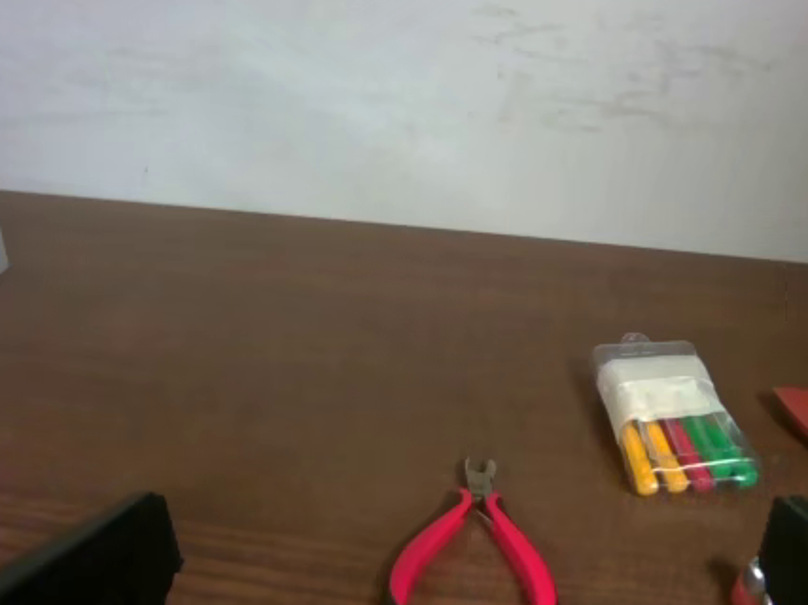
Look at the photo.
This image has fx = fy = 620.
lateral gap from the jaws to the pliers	0.7 cm to the right
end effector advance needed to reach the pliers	16.9 cm
